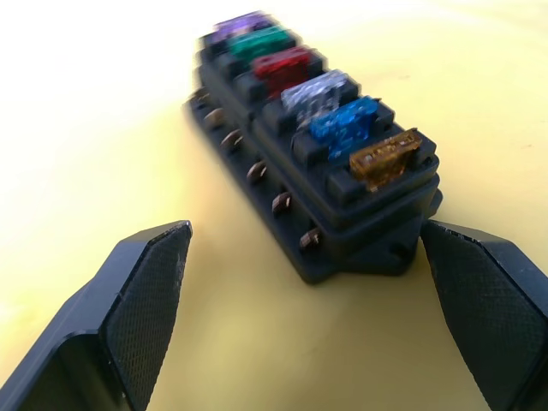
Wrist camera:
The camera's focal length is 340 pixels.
- Along the viewing direction, how far away is the spot at <302, 154>?
- Approx. 3.7 in
- Is the small fuses at <319, 94> nearer the camera than the spot at <235, 169> is?
- Yes
- What's the length of the vector from the spot at <249, 315> to the small fuses at <319, 94>?
- Approx. 2.7 in
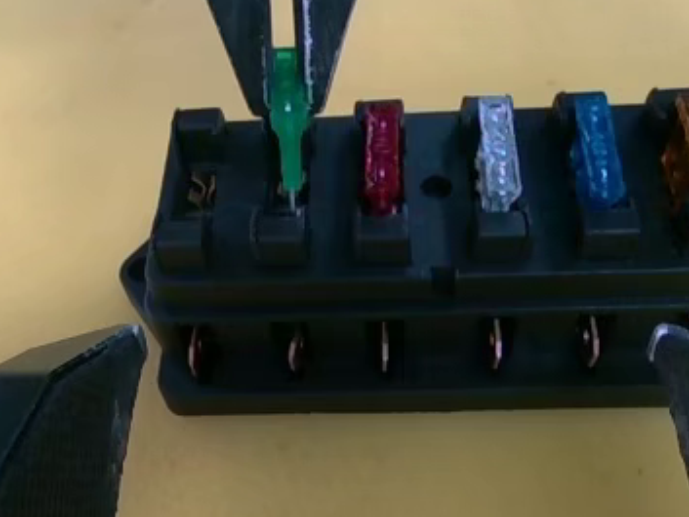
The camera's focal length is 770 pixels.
- Along the viewing direction, how far away is the green fuse at <282, 114>?
- Approx. 4.5 in
- Is the spot at <26, 379> nearer the camera than the spot at <584, 398> is?
- Yes
- What's the length of the vector from the green fuse at <282, 114> to the spot at <192, 240>?
- Approx. 0.9 in
